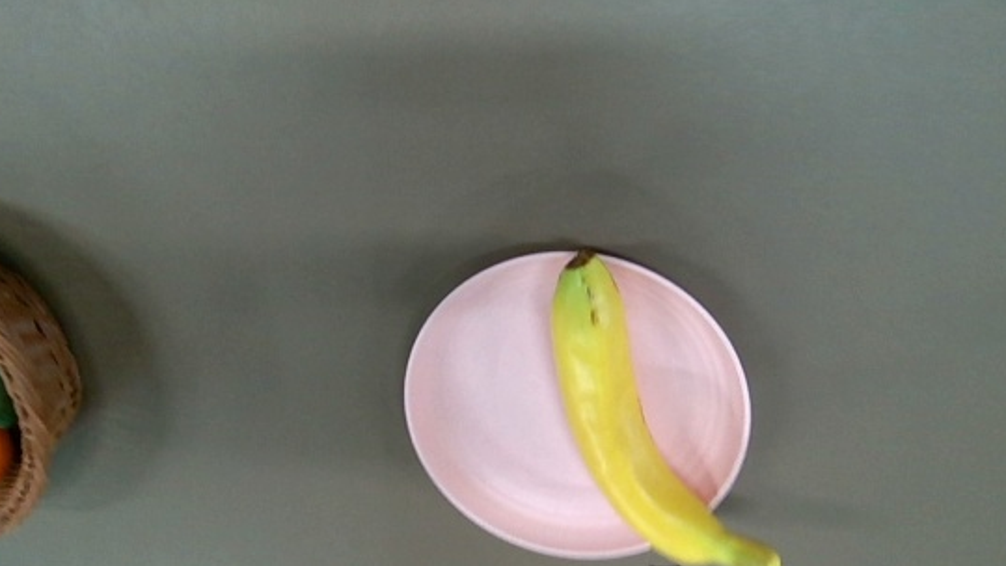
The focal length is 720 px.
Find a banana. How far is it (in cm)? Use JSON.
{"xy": [651, 498], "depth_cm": 39.4}
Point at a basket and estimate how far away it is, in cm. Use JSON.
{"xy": [21, 336], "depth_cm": 45.0}
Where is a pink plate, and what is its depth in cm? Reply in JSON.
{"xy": [485, 414], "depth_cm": 44.1}
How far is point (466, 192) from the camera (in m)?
0.401
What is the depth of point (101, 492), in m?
0.552
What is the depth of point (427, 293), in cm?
42.9
